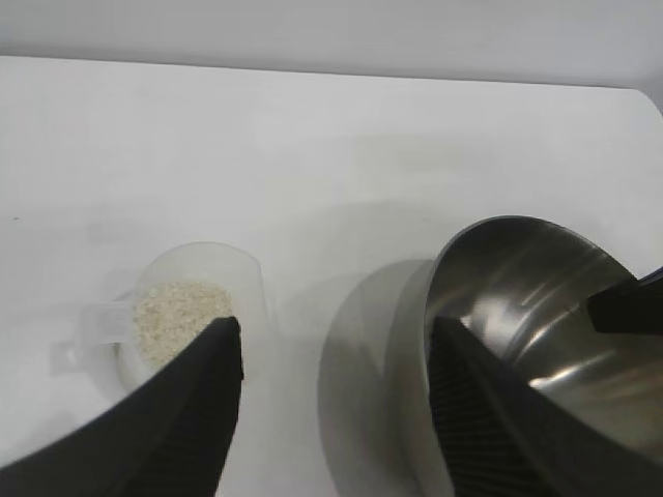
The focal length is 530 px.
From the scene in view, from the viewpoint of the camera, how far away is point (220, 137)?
40.1cm

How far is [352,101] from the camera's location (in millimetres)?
492

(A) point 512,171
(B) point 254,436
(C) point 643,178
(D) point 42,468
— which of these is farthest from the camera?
(C) point 643,178

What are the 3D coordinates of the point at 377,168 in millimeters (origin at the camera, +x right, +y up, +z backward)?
(33, 57, -463)

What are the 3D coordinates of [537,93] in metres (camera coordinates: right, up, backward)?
(0.233, 0.165, -0.632)

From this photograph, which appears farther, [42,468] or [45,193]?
[45,193]

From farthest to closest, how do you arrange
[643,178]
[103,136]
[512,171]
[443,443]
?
[643,178] → [512,171] → [103,136] → [443,443]

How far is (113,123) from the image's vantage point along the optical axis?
36.3 centimetres

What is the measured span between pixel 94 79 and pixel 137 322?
194 mm

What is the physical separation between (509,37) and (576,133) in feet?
0.490

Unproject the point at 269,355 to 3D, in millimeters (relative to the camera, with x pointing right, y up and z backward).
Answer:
(-43, -76, -335)

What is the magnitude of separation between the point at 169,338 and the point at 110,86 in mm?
201

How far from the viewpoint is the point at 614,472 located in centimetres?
6.6

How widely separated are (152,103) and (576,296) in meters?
0.327

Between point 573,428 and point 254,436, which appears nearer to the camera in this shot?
point 573,428

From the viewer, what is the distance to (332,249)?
0.398 metres

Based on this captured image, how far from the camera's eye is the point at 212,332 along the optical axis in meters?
0.109

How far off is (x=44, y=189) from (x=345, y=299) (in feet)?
0.667

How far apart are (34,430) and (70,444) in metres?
0.230

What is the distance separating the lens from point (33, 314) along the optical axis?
28.4cm

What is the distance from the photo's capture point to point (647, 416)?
1.072 feet

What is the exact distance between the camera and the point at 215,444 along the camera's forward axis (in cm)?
10.1

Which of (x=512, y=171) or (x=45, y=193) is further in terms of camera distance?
(x=512, y=171)
